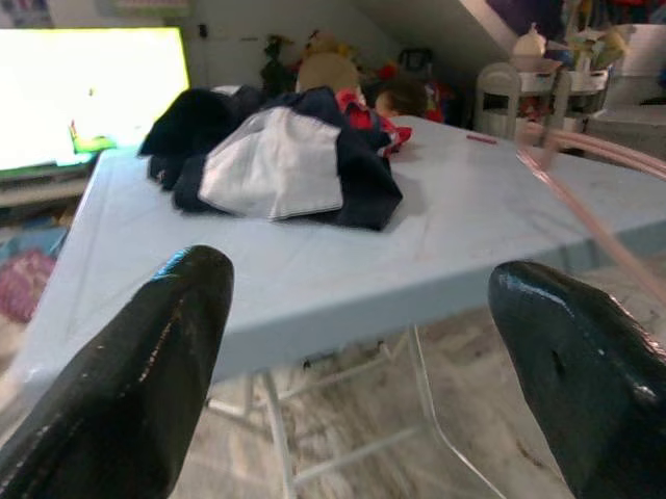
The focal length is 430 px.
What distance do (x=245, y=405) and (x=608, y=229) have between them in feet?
3.139

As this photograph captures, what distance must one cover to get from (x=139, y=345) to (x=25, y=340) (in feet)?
0.967

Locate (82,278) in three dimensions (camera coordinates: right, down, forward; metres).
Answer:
(-0.221, 0.025, 0.364)

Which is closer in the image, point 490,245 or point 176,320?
point 176,320

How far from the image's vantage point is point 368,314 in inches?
12.79

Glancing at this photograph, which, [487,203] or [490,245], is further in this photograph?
[487,203]

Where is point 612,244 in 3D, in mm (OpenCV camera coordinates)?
(278, -5, 428)

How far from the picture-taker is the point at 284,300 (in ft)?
1.051

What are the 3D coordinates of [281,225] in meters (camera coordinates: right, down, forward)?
(-0.061, -0.026, 0.455)

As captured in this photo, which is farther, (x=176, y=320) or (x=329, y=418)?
(x=329, y=418)

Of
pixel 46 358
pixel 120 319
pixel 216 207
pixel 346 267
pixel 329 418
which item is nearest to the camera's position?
pixel 120 319

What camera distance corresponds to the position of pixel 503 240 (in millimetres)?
410

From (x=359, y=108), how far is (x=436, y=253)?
1.322 ft

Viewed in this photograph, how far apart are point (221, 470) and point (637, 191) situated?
98.8 centimetres

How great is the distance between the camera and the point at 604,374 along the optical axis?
0.063 meters

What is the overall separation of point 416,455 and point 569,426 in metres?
1.036

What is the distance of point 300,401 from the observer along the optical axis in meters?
1.153

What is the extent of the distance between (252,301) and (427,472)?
829 millimetres

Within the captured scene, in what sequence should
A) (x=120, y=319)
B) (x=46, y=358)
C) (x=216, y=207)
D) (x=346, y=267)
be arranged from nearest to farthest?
(x=120, y=319), (x=46, y=358), (x=346, y=267), (x=216, y=207)

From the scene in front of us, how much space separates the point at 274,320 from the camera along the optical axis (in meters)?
0.299

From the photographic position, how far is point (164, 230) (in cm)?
45.3

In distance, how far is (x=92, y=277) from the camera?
0.366m

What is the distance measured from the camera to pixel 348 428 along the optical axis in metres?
1.067
